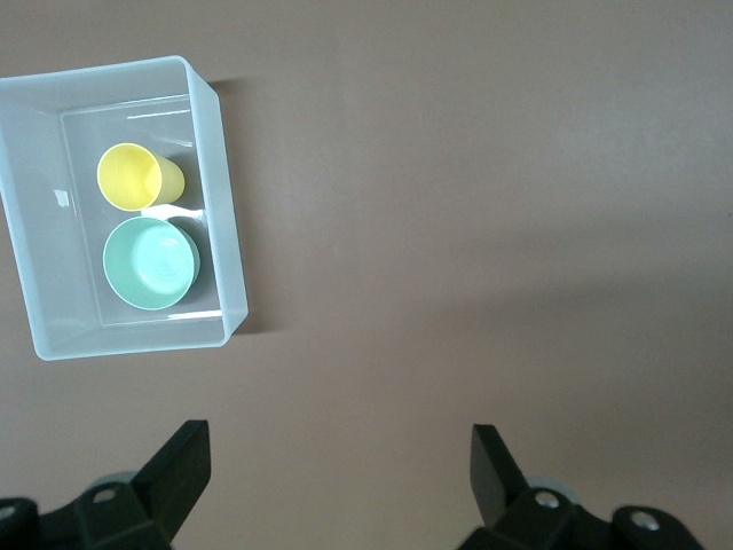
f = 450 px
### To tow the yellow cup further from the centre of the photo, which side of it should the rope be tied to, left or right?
Left

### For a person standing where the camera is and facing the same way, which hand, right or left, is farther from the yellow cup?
Right

